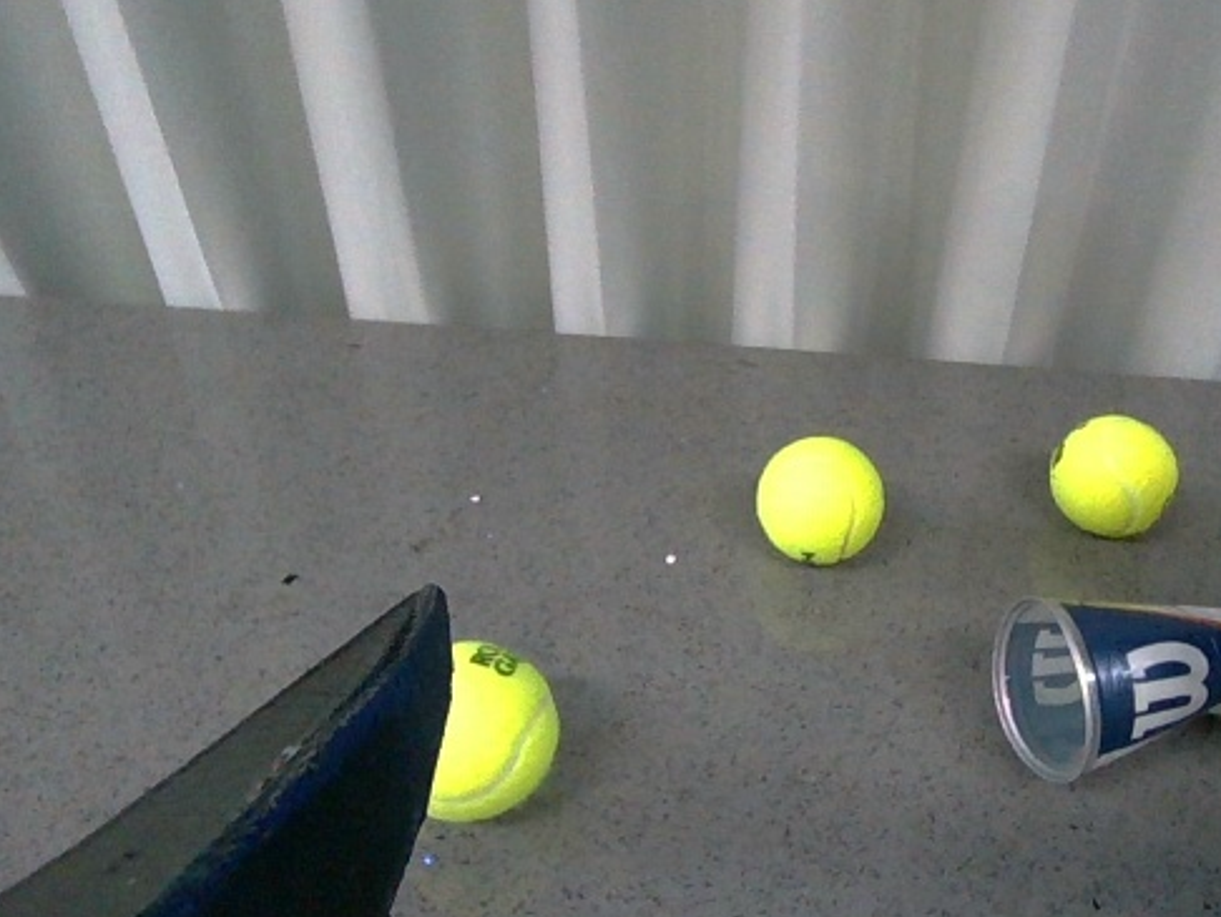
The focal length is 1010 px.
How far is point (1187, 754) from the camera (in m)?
0.44
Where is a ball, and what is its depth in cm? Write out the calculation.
Pixel: (820, 493)
Endpoints: (757, 501), (883, 501)
Span in pixels = 883 - 757 = 126 px
True span ≈ 6.5 cm
Distance = focal length × true span / span in pixels = 1010 × 6.5 / 126 = 52.1 cm
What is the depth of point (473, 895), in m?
0.36
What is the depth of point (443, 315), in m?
0.76
